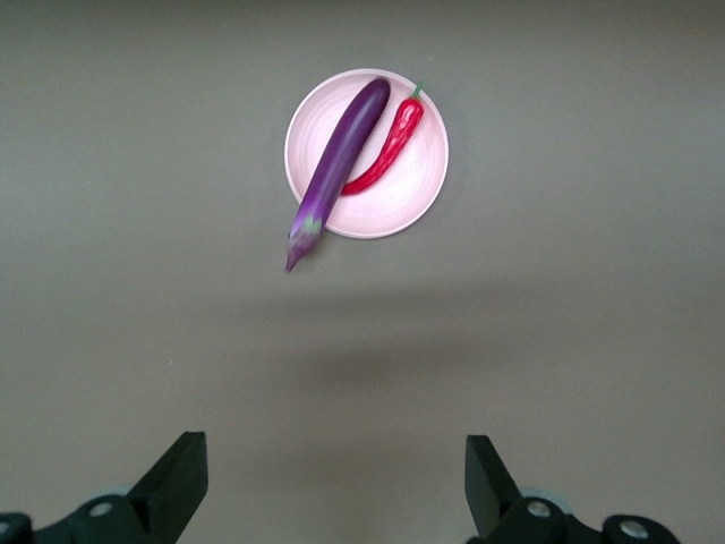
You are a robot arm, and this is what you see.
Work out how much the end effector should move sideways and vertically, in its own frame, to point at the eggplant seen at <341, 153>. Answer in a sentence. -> In the end effector's frame, pointing the fingers straight at the eggplant seen at <341, 153> calls for a shift of 18mm left and 173mm up.
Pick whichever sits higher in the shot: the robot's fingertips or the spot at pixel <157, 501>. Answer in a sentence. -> In the shot, the robot's fingertips appear higher than the spot at pixel <157, 501>.
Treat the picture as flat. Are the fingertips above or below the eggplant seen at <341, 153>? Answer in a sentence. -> The fingertips appear below the eggplant seen at <341, 153> in the picture.
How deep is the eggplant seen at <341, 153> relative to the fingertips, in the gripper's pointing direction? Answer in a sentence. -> For the fingertips to be even with the eggplant seen at <341, 153>, the arm must advance 355mm.
